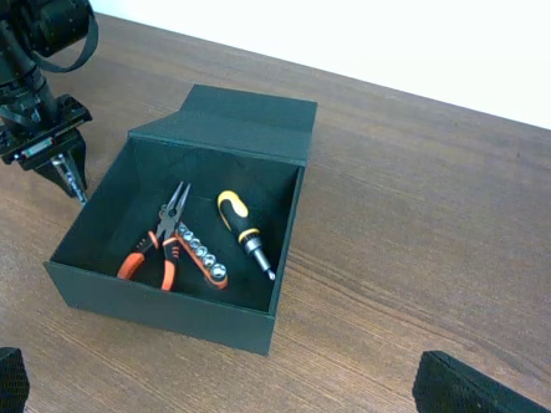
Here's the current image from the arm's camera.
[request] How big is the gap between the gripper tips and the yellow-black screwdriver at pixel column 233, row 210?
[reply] 36.1 cm
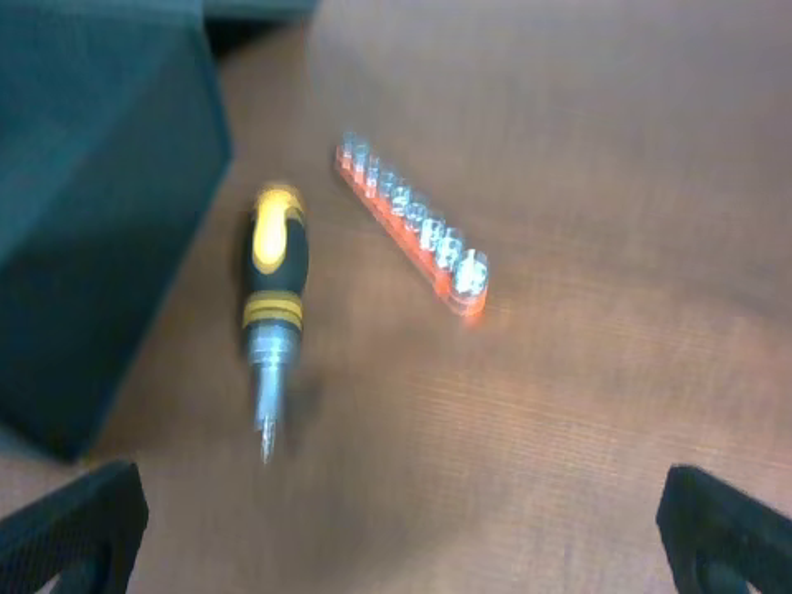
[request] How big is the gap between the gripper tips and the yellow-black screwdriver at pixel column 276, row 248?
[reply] 15.3 cm
